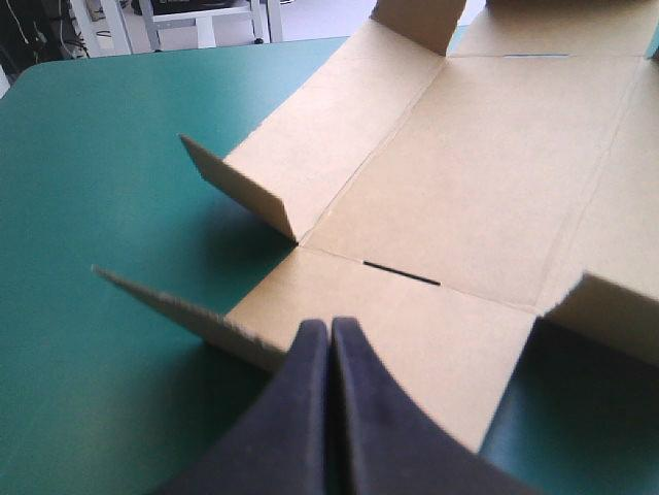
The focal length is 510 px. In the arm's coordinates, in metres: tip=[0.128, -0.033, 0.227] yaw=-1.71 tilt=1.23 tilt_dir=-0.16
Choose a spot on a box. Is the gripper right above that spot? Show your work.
Box: pixel (484, 175)
Going straight down, the gripper lands: below the picture
Gap right in the picture ≈ 0.126 m
Gap up in the picture ≈ 0.245 m
Picture right, in the arm's axes = (cos(yaw), sin(yaw)) = (cos(-1.71), sin(-1.71)) = (-0.139, -0.990)
Picture up, in the arm's axes = (-sin(yaw), cos(yaw)) = (0.990, -0.139)
Move = gap right · picture right + gap up · picture up = 0.126 · (-0.139, -0.990) + 0.245 · (0.990, -0.139) = (0.225, -0.159) m
Goal = tip + move = (0.128, -0.033) + (0.225, -0.159) = (0.353, -0.192) m
Length of the move = √(0.225² + (-0.159)²) = 0.276 m
Lined up (within 0.02 m)? 0.276 ≥ 0.02, so no
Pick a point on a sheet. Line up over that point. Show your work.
Sheet: pixel (360, 217)
Going straight down, the gripper lands: below the picture
Gap right in the picture ≈ 0.034 m
Gap up in the picture ≈ 0.229 m
Picture right, in the arm's axes = (cos(yaw), sin(yaw)) = (cos(-1.71), sin(-1.71)) = (-0.139, -0.990)
Picture up, in the arm's axes = (-sin(yaw), cos(yaw)) = (0.990, -0.139)
Move = gap right · picture right + gap up · picture up = 0.034 · (-0.139, -0.990) + 0.229 · (0.990, -0.139) = (0.222, -0.065) m
Goal = tip + move = (0.128, -0.033) + (0.222, -0.065) = (0.350, -0.098) m
Length of the move = √(0.222² + (-0.065)²) = 0.231 m
Already lined up (within 0.02 m)? 0.231 ≥ 0.02, so no
